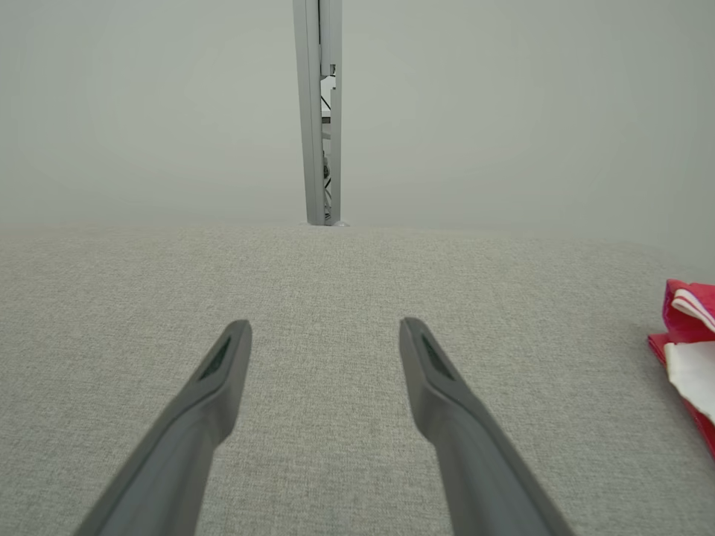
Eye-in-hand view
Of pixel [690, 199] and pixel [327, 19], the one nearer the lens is pixel [327, 19].
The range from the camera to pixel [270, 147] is 58.6 cm.
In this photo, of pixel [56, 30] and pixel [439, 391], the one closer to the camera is pixel [439, 391].
